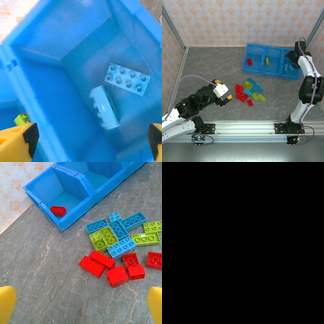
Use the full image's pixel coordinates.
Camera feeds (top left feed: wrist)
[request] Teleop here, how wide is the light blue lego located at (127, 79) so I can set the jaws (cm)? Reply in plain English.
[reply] It's about 3.2 cm across.
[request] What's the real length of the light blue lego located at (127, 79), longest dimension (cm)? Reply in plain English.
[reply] It's about 6.4 cm long.
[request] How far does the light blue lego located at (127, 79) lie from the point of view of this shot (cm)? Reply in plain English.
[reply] It's 20.3 cm away.
